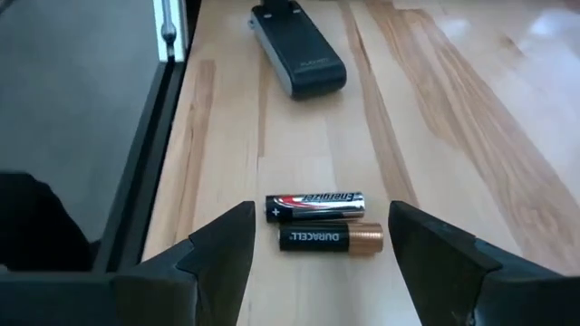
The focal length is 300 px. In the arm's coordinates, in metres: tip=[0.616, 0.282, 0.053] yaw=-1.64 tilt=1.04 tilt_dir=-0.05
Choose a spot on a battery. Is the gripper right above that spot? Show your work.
Battery: at (327, 206)
Where the gripper would land: (318, 253)
Error right in the image ≈ 0.006 m
Error up in the image ≈ 0.021 m
Image right, in the arm's axes = (cos(yaw), sin(yaw)) = (cos(-1.64), sin(-1.64)) = (-0.069, -0.998)
Image up, in the arm's axes = (-sin(yaw), cos(yaw)) = (0.998, -0.069)
Move = error right × image right + error up × image up = 0.006 × (-0.069, -0.998) + 0.021 × (0.998, -0.069) = (0.021, -0.007) m
Goal = tip + move = (0.616, 0.282) + (0.021, -0.007) = (0.637, 0.275) m
Distance to move = √(0.021² + (-0.007)²) = 0.022 m
Lined up (within 0.02 m)? 0.022 ≥ 0.02, so no
